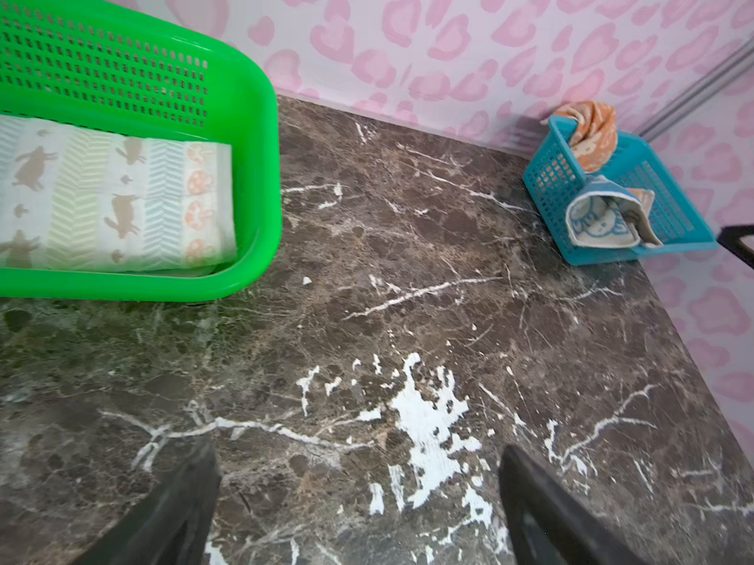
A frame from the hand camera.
**Question:** Suppose the image were accidentally flipped left-to-right. On which side of centre would the white towel near (36, 193) then be, right or left?
**Answer:** right

**Question:** Facing the lens head-on, would the white towel near (36, 193) be off to your left or right?
**Answer:** right

